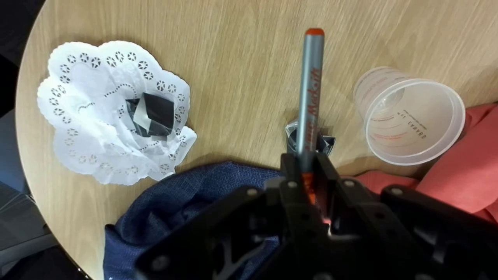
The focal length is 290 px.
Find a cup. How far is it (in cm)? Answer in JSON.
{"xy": [412, 120], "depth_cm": 33.8}
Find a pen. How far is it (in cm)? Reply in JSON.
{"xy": [311, 89], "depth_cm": 14.6}
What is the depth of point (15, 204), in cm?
157.7
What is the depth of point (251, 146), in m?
0.42
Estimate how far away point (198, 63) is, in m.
0.37
